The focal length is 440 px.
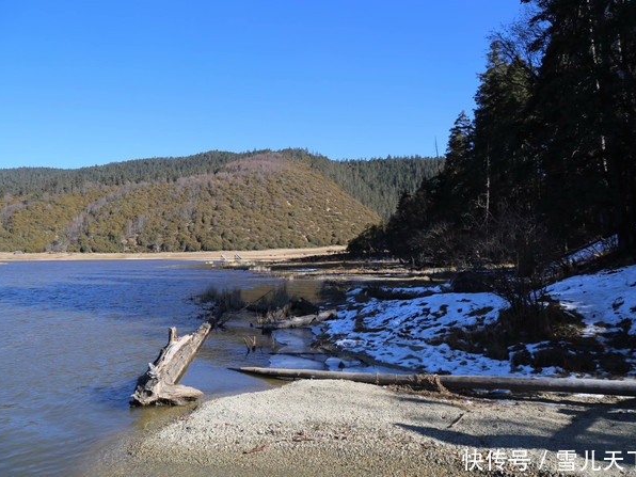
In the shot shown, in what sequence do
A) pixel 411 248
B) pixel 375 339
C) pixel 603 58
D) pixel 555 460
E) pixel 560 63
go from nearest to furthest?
pixel 555 460
pixel 375 339
pixel 603 58
pixel 560 63
pixel 411 248

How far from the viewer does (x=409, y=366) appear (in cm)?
989

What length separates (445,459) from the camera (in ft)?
16.8

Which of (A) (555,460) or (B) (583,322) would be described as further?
(B) (583,322)

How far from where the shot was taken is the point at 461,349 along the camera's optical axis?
10.3m

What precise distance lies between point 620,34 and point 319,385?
46.1ft

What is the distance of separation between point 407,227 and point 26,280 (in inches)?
1469

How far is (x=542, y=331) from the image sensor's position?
977 centimetres

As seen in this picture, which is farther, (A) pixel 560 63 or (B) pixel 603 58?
(A) pixel 560 63

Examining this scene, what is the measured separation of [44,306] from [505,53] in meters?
26.1

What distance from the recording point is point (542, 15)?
17135mm

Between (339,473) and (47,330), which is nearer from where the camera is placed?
(339,473)

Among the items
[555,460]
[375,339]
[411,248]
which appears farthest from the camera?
[411,248]

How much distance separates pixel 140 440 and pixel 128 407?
1831mm

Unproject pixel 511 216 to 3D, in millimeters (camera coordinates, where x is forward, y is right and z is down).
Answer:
(11695, 5160, -594)

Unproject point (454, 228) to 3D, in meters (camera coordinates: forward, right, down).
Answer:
(33.93, 10.51, -0.73)

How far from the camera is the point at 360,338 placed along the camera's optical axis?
512 inches

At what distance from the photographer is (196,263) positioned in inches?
2837

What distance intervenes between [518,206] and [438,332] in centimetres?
1189

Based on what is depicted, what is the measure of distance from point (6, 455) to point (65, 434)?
78 centimetres

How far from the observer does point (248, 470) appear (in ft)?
17.0

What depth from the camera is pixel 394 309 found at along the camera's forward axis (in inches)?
590

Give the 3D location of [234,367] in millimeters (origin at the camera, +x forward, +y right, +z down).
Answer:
(10817, -2053, 3171)
